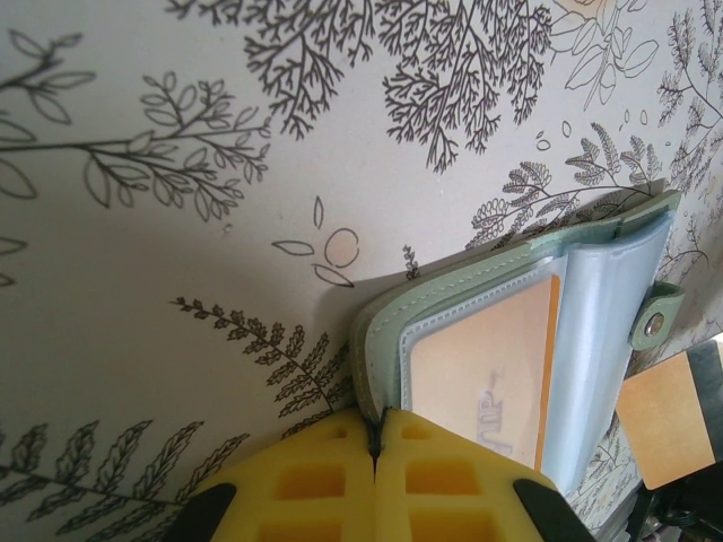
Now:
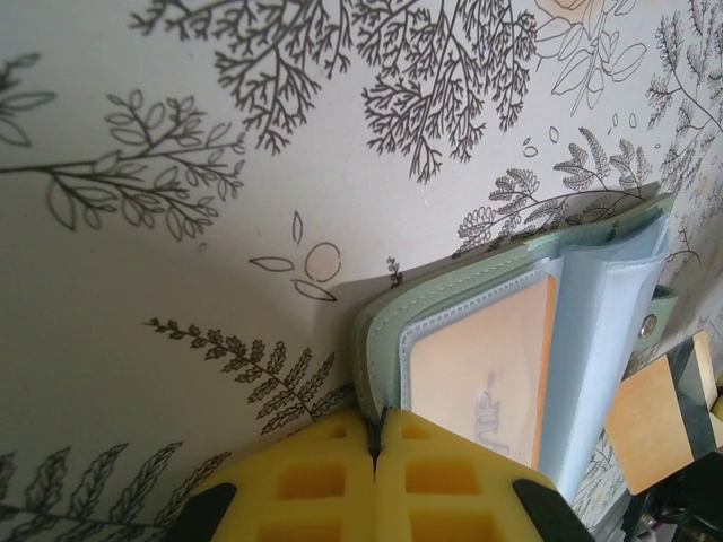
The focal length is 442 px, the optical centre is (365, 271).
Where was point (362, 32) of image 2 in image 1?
[384, 21]
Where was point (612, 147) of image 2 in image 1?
[623, 143]
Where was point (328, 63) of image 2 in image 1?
[351, 51]
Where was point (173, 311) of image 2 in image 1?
[198, 290]
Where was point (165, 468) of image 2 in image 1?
[187, 446]
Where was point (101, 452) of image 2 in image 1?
[127, 427]
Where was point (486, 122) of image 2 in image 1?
[501, 114]
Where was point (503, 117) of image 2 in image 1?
[517, 110]
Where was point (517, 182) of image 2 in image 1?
[530, 175]
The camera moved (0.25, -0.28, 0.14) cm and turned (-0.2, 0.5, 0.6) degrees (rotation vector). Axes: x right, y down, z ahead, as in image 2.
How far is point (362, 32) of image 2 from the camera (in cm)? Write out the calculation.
In image 1: (384, 21)
Lens distortion: small
With the camera's turn undone = (384, 21) rotated by (0.2, -0.5, -0.6) degrees = (378, 19)
Parallax in x = 378 − 362 = 16 px
Pixels from centre = 378 − 365 = 13 px
Depth = (focal length × move right − pixels from centre × move ahead) / parallax = (442 × 0.25 − 13 × 0.14) / 16 = (110.5 − 1.82) / 16 = 108.68 / 16 = 6.8 cm
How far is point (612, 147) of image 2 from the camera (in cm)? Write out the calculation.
In image 1: (623, 143)
Lens distortion: small
With the camera's turn undone = (623, 143) rotated by (0.2, -0.5, -0.6) degrees = (617, 139)
Parallax in y = 139 − 147 = -8 px, too small to triangulate
Estimated depth ≈ 13.3 cm
